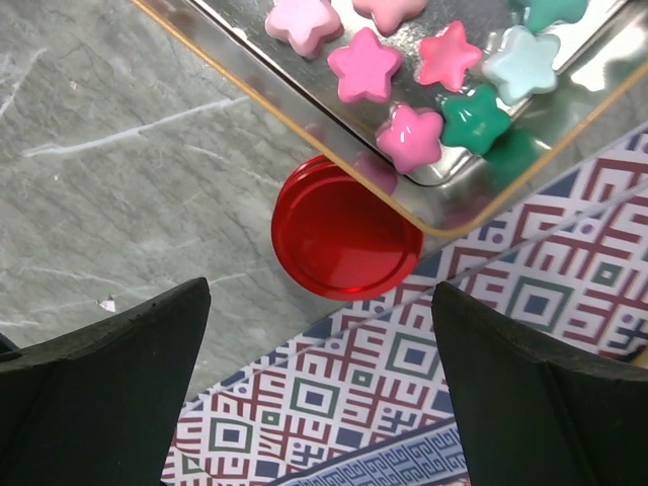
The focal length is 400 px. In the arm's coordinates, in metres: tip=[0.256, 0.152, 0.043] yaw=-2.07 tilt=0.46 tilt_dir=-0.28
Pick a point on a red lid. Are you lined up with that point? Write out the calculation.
Red lid: at (342, 243)
Where the gripper would land: (324, 264)
Gap right in the image ~ 0.008 m
Gap up in the image ~ 0.010 m
Image right, in the arm's axes = (cos(yaw), sin(yaw)) = (cos(-2.07), sin(-2.07)) = (-0.479, -0.878)
Image up, in the arm's axes = (-sin(yaw), cos(yaw)) = (0.878, -0.479)
Move = gap right * image right + gap up * image up = 0.008 * (-0.479, -0.878) + 0.010 * (0.878, -0.479) = (0.005, -0.012) m
New position = tip + move = (0.256, 0.152) + (0.005, -0.012) = (0.261, 0.140) m
Distance to move = sqrt(0.005**2 + (-0.012)**2) = 0.013 m
Lined up (within 0.02 m)? 0.013 < 0.02, so yes
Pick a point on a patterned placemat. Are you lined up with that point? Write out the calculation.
Patterned placemat: at (345, 405)
Where the gripper would land: (324, 264)
Gap right in the image ~ 0.009 m
Gap up in the image ~ -0.095 m
Image right, in the arm's axes = (cos(yaw), sin(yaw)) = (cos(-2.07), sin(-2.07)) = (-0.479, -0.878)
Image up, in the arm's axes = (-sin(yaw), cos(yaw)) = (0.878, -0.479)
Move = gap right * image right + gap up * image up = 0.009 * (-0.479, -0.878) + (-0.095) * (0.878, -0.479) = (-0.088, 0.038) m
New position = tip + move = (0.256, 0.152) + (-0.088, 0.038) = (0.168, 0.190) m
Distance to move = sqrt((-0.088)**2 + 0.038**2) = 0.096 m
Lined up (within 0.02 m)? 0.096 >= 0.02, so no
